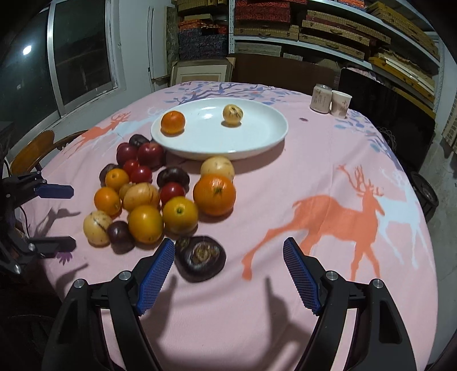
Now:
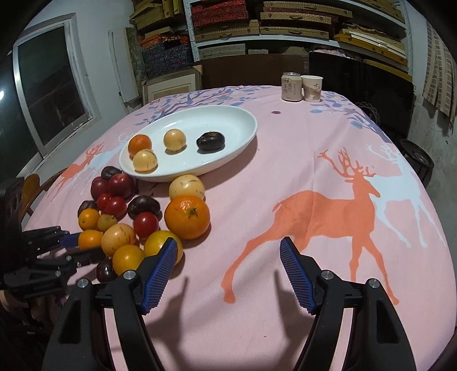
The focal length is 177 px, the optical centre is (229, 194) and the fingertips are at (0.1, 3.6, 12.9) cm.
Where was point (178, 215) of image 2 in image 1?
[205, 191]
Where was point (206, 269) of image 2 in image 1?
[227, 245]
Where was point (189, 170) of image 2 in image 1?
[220, 154]
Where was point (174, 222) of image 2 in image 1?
[200, 197]
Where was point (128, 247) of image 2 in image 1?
[149, 208]
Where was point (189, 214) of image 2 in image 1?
[214, 193]
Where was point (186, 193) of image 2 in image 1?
[219, 173]
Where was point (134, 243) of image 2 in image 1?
[156, 207]
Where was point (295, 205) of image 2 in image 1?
[313, 206]
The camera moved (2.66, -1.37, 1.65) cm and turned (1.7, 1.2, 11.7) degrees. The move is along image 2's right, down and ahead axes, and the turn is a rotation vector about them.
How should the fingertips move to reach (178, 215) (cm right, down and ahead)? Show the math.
Match in image 1: (205, 191)
Lens distortion: too large to triangulate
Depth by eye ≈ 15.7 cm
Right of the camera ≈ -4.8 cm
Down from the camera ≈ 1.9 cm
From the fingertips = (right, down, depth) - fingertips = (-4.8, 1.9, 15.7) - (0.1, 3.6, 12.9) = (-4.9, -1.7, 2.8) cm
Would the fingertips close on that exact spot? no
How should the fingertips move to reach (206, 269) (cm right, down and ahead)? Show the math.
Match in image 1: (227, 245)
Lens distortion: too large to triangulate
Depth by eye ≈ 14.8 cm
Right of the camera ≈ -2.1 cm
Down from the camera ≈ 6.8 cm
From the fingertips = (right, down, depth) - fingertips = (-2.1, 6.8, 14.8) - (0.1, 3.6, 12.9) = (-2.2, 3.2, 1.9) cm
Would the fingertips close on that exact spot? no
